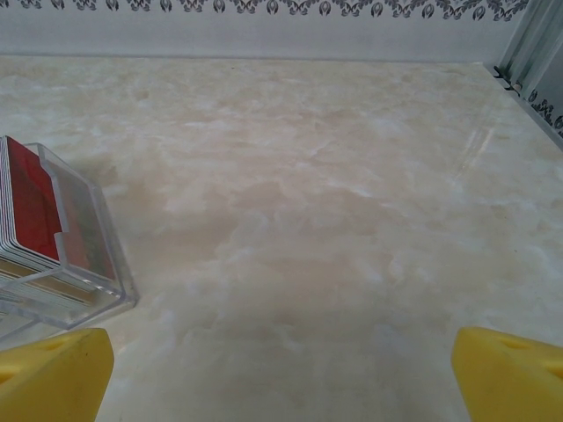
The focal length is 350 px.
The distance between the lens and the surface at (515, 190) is 0.257 m.
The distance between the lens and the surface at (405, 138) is 0.297 m.
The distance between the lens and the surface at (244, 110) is 0.318 m.
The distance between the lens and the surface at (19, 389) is 0.063 m.
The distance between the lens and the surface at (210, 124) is 0.302 m.
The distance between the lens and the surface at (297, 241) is 0.218 m.
